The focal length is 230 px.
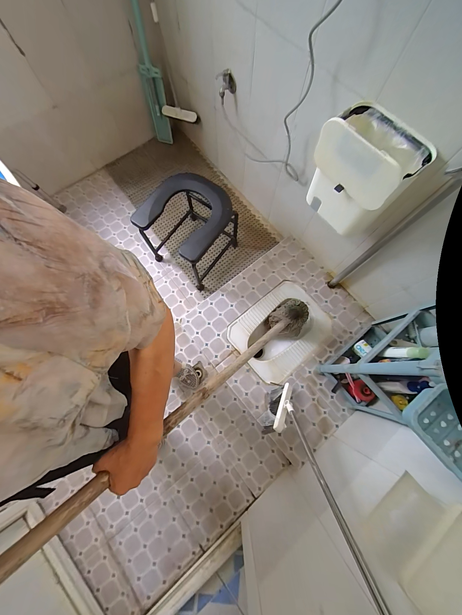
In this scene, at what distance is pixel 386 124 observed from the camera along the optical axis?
0.660 metres

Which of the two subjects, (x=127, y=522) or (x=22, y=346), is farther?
(x=127, y=522)

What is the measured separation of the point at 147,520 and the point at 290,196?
1672mm

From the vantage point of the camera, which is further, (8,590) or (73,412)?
(8,590)

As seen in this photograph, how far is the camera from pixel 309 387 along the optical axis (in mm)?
1117

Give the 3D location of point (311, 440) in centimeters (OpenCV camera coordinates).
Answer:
(36.6, 60.4, 103.8)

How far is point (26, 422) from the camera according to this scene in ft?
0.558

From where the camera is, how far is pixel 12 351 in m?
0.131

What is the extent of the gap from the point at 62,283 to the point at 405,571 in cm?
64.9

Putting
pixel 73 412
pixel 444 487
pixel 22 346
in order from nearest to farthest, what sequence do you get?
pixel 22 346 → pixel 73 412 → pixel 444 487

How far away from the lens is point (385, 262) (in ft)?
3.106

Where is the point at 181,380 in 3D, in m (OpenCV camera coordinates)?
(-0.249, 0.368, 1.152)

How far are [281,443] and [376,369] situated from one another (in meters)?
0.578

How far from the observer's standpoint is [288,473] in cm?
105.3

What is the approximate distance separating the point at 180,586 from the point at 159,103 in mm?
2495

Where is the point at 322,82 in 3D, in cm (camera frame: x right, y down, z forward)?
(28.8, -71.0, 71.9)

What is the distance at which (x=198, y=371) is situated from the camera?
1.214m

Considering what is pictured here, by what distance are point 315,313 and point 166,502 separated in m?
1.149

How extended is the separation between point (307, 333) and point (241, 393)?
46.5 cm

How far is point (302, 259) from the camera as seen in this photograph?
1307 millimetres

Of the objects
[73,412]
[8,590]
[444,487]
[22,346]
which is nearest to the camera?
[22,346]

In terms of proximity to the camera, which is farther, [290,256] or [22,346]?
[290,256]

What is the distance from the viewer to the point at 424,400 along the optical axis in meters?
0.478
